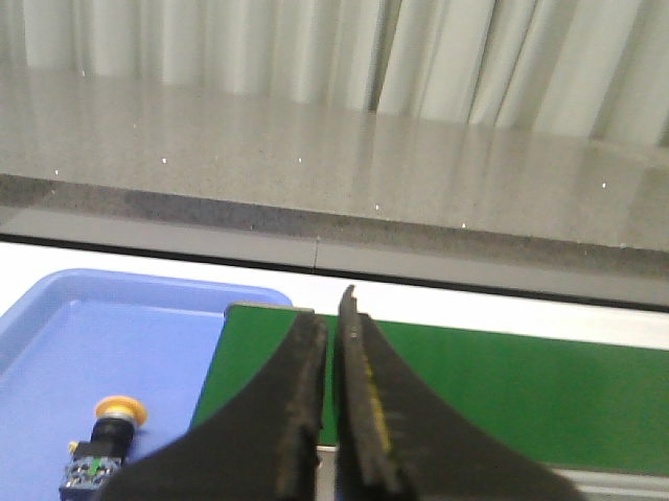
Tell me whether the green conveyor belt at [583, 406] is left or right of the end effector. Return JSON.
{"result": "right"}
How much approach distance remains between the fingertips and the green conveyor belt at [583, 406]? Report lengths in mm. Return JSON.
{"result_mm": 231}
